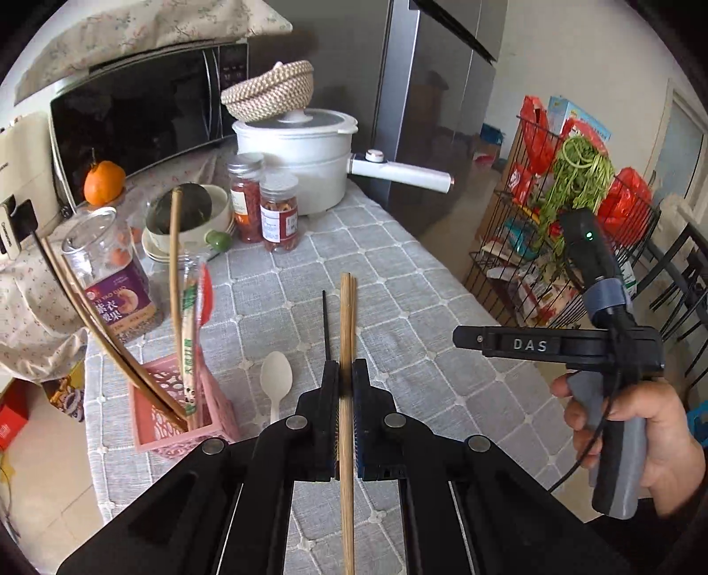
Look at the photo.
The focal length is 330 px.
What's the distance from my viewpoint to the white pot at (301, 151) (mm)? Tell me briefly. I'd say 391 mm.
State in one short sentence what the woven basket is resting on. The woven basket is resting on the lid of the white pot.
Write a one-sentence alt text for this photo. A black gripper holds wooden sticks over a cloth-covered table of kitchen items, while a hand at the right holds another gripper device.
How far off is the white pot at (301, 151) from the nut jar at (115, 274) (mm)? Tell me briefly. Straight line: 329 mm.
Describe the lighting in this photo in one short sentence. The room is lit well enough to see the tabletop clearly, with some darker areas in the background.
